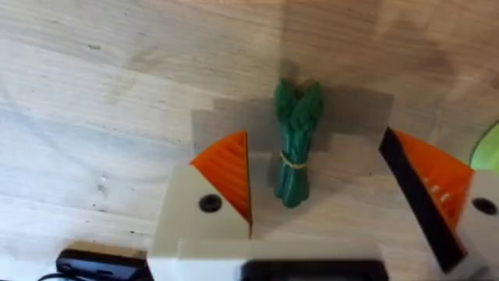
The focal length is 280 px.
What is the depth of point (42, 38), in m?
0.18
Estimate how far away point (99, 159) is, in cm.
22.4
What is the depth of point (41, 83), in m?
0.19
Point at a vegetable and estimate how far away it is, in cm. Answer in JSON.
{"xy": [295, 144], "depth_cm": 20.2}
